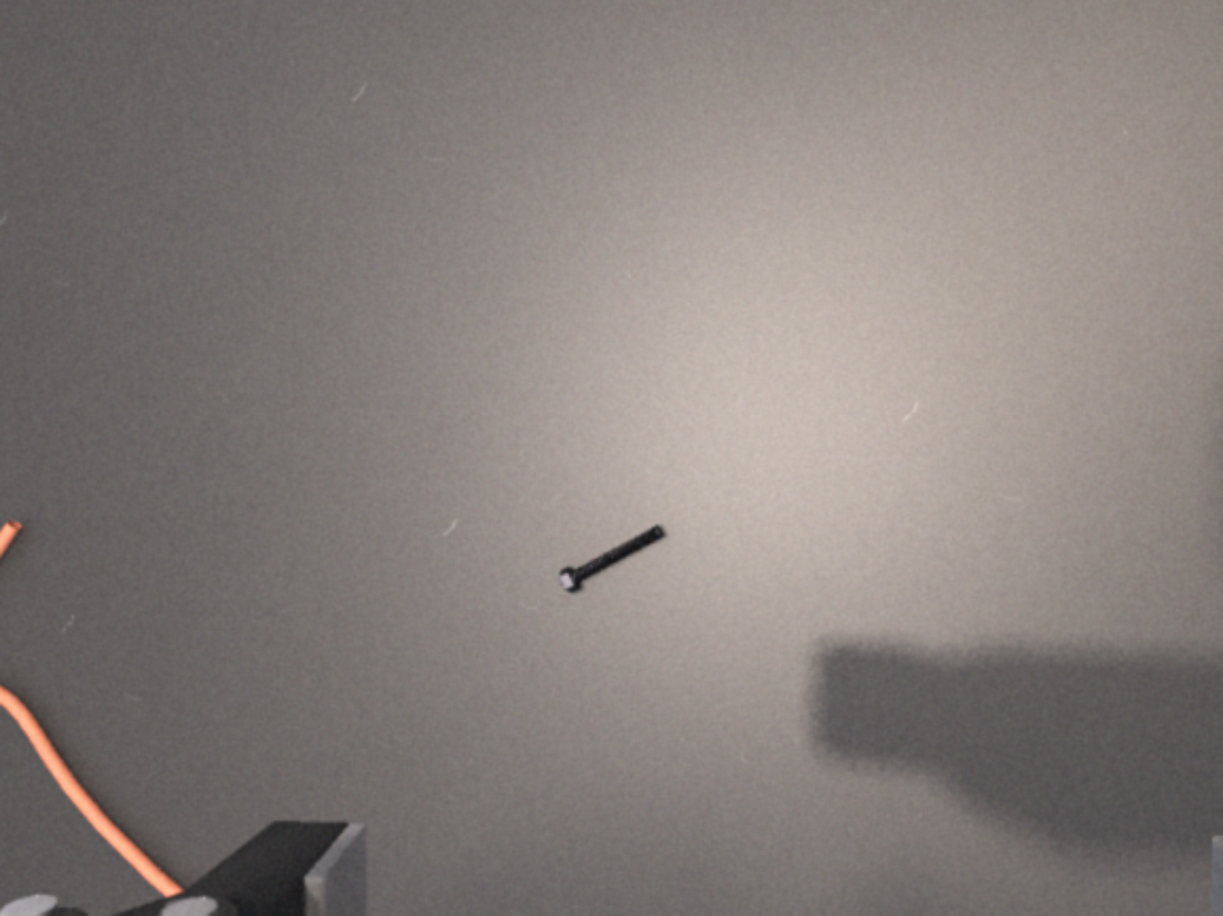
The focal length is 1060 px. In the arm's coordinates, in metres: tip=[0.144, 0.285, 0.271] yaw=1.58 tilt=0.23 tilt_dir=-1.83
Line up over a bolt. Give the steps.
Bolt: at (608, 559)
Going straight down, the gripper lands at: (887, 628)
Offset right in the picture ≈ -0.093 m
Offset up in the picture ≈ 0.020 m
Picture right, in the arm's axes = (cos(yaw), sin(yaw)) = (cos(1.58), sin(1.58)) = (-0.009, 1.000)
Picture up, in the arm's axes = (-sin(yaw), cos(yaw)) = (-1.000, -0.009)
Move = offset right × picture right + offset up × picture up = -0.093 × (-0.009, 1.000) + 0.020 × (-1.000, -0.009) = (-0.019, -0.093) m
Goal = tip + move = (0.144, 0.285) + (-0.019, -0.093) = (0.125, 0.192) m
Distance to move = √((-0.019)² + (-0.093)²) = 0.095 m
Already lined up (within 0.02 m)? 0.095 ≥ 0.02, so no
